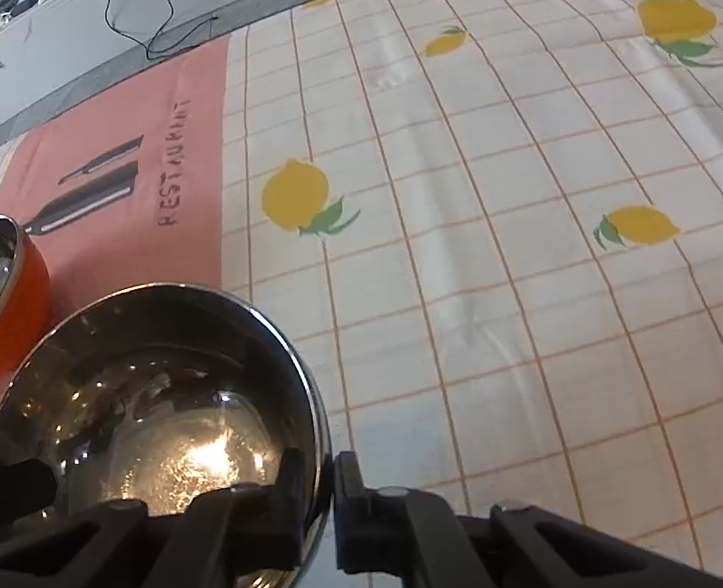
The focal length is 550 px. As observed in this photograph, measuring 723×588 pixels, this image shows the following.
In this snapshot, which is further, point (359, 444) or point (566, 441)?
point (359, 444)

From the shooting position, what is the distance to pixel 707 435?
0.22 metres

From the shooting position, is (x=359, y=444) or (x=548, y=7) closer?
(x=359, y=444)

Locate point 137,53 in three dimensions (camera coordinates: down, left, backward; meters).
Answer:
(-0.777, 0.692, -1.548)

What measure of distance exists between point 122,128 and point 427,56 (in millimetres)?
299

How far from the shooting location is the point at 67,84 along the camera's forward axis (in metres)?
1.61

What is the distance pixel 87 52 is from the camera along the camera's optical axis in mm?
1544

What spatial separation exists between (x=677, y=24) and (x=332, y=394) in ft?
1.36

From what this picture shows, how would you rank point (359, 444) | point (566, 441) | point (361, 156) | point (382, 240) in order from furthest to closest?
point (361, 156) → point (382, 240) → point (359, 444) → point (566, 441)

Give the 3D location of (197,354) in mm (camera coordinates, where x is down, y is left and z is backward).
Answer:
(19, 54, -176)

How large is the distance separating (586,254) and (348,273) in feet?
0.45

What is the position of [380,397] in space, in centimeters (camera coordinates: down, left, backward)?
(5.2, -1.0, -27.8)

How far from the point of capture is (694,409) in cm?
22.9

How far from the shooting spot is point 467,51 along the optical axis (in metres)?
0.41

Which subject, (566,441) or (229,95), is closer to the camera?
(566,441)

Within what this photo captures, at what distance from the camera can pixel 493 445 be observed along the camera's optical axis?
0.817ft

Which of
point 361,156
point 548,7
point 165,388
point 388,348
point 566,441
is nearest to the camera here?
point 165,388

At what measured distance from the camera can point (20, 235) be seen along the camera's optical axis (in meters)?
0.33

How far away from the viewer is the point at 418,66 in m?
0.42

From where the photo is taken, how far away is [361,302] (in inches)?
12.29

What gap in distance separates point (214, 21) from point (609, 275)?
1.57 meters

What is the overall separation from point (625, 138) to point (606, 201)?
5.9 centimetres
